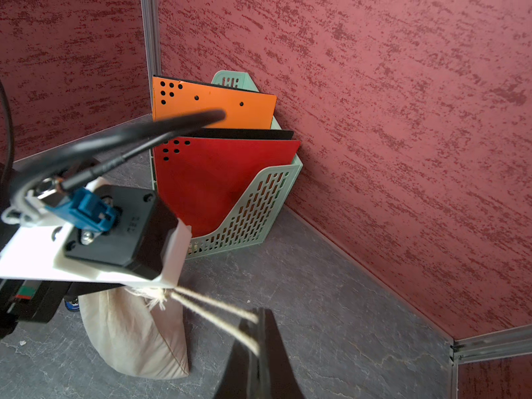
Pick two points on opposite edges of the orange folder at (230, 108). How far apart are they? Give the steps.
Physical size ≈ 23.2 cm
Opposite edges: (153, 97), (272, 114)
Size in pixels = √((272 − 153)² + (114 − 97)²) = 120 px
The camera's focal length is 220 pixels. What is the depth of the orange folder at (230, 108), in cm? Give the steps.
Depth = focal length × physical size / size in pixels = 220 × 23.2 / 120 = 42.5 cm
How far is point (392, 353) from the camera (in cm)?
51.8
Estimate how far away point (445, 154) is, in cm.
41.7
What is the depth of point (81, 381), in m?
0.368
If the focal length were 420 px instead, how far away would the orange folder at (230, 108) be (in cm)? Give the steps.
Depth = focal length × physical size / size in pixels = 420 × 23.2 / 120 = 81.2 cm
